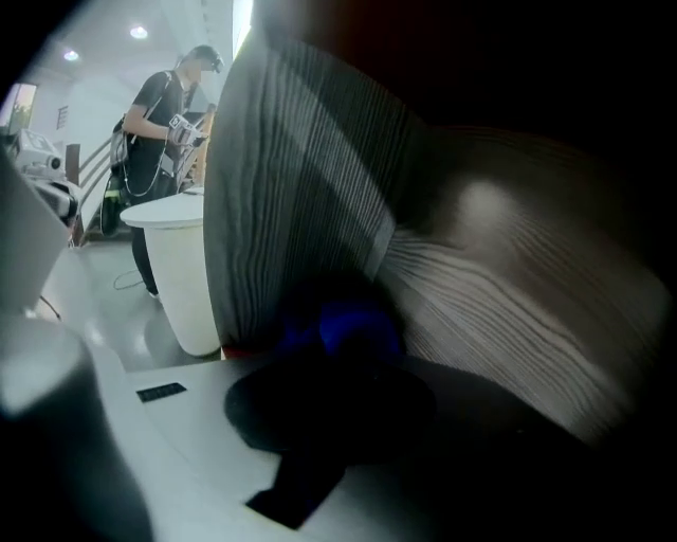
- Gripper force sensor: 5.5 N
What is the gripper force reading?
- 5.5 N
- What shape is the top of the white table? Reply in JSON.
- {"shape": "round"}
- What's the camera's distance to point (478, 270)?
- Depth: 7.2 cm.
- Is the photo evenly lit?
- No, the upper left is bright while much of the right side is very dark.
- Which of point (236, 164) and the spot seen at (349, 323) is at the greater distance from the camera?
- It's the spot seen at (349, 323).
- Is point (326, 185) less than 20 cm away from where the picture was taken?
- yes
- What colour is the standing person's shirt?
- Black
- I'd like the distance from the camera to point (470, 252).
- Close to 7.7 cm.
